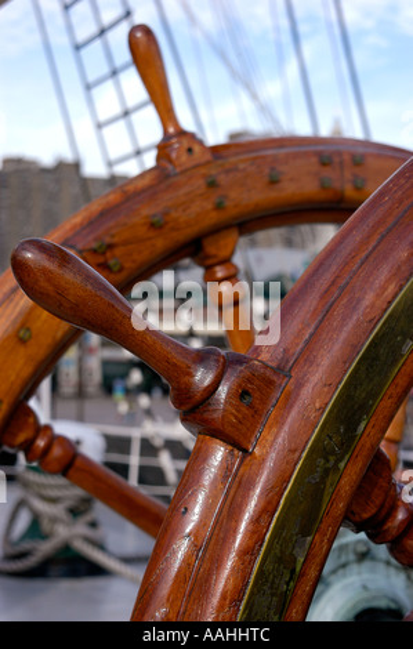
The overall length of the carved wooden handle grip near (113, 319) works out to 17.0 cm.
